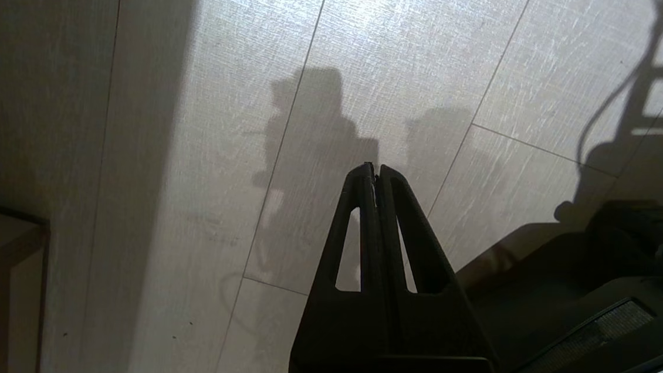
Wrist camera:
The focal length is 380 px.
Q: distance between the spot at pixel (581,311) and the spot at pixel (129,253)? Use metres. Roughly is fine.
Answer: Roughly 0.51m.
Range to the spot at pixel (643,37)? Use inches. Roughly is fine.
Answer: Its depth is about 15in.
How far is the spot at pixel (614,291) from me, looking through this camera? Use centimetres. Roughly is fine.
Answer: Depth: 29cm.
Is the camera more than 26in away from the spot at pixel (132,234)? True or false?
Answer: False
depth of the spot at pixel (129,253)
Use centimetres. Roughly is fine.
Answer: Its depth is about 50cm.
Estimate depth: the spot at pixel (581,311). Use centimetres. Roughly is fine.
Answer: Looks like 30cm.
